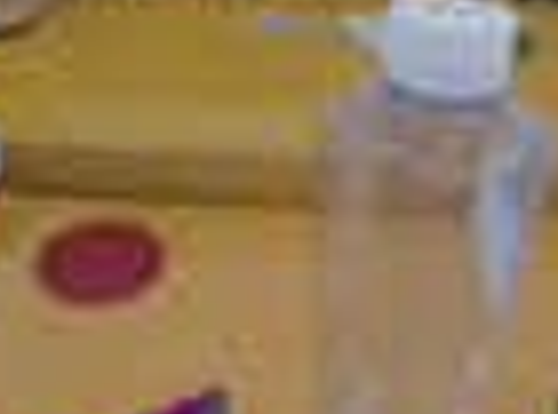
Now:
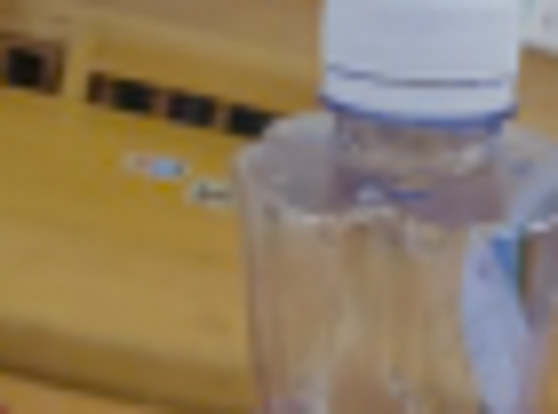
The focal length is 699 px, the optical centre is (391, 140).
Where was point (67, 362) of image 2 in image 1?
[202, 179]
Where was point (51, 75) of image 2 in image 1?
out of view
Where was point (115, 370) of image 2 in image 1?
[244, 179]
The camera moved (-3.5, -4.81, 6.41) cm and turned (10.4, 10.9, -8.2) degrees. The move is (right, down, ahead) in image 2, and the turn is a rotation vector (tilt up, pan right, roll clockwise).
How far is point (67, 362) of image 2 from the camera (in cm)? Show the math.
Match in image 1: (202, 179)
Lens distortion: too large to triangulate
Depth ≈ 37.4 cm
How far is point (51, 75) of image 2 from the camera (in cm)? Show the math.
Match in image 1: out of view, so can't triangulate
Depth ≈ 79.1 cm
